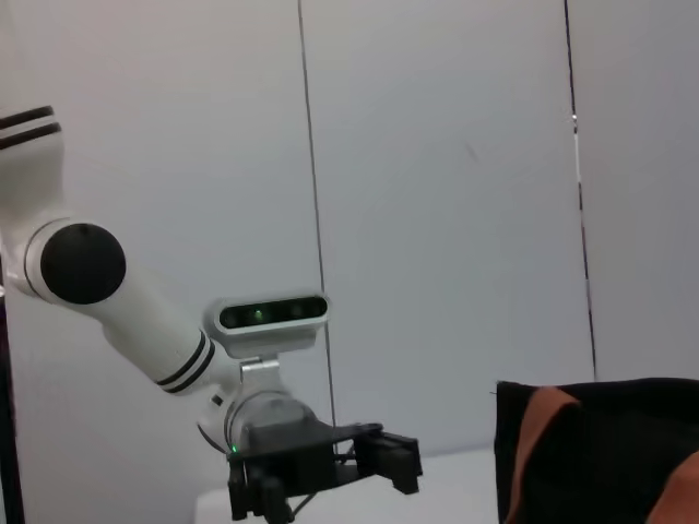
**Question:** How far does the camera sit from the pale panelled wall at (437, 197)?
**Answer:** 947 millimeters

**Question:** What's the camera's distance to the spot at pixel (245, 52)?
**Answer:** 894 millimeters

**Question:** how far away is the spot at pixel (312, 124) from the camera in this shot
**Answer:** 912 millimeters

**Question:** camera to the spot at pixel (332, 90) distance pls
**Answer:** 917 millimeters

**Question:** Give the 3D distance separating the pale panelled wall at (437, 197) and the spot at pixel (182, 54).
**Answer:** 395 millimeters

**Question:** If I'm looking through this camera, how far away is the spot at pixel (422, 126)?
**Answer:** 942 millimeters

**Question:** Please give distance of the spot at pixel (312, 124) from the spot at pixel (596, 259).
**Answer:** 454 millimeters

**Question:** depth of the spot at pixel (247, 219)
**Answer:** 892 millimeters

